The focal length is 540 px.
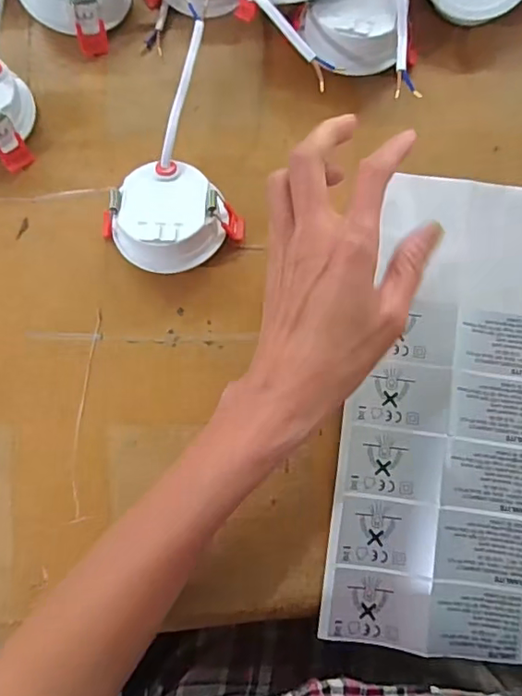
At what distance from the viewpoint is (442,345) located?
1.107 feet

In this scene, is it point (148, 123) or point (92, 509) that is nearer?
point (92, 509)

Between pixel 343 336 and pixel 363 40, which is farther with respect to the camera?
pixel 363 40

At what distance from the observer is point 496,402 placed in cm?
33.5

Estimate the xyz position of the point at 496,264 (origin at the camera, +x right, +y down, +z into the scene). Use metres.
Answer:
(0.154, -0.054, 0.350)

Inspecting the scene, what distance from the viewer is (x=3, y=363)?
0.35 m

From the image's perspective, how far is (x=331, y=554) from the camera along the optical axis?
321mm

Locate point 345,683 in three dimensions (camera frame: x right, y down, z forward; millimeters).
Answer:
(44, 175, 278)

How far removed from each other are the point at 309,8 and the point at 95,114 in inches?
6.13

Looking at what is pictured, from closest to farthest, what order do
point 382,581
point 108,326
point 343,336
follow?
point 343,336, point 382,581, point 108,326

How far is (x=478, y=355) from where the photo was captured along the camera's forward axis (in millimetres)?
340

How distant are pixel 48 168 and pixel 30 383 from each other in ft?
0.47

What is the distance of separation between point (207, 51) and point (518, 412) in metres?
0.32

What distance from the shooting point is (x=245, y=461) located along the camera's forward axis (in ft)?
0.83

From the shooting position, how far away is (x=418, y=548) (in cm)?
31.9

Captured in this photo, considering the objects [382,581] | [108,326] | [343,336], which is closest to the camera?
[343,336]

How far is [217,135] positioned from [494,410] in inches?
10.06

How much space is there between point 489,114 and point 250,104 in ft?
0.53

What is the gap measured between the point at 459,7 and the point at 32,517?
1.394ft

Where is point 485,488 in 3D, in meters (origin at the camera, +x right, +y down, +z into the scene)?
(0.139, 0.087, 0.328)

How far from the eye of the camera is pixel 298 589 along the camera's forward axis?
1.063 ft

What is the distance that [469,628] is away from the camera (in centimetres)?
31.3

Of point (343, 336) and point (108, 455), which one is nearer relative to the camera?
point (343, 336)
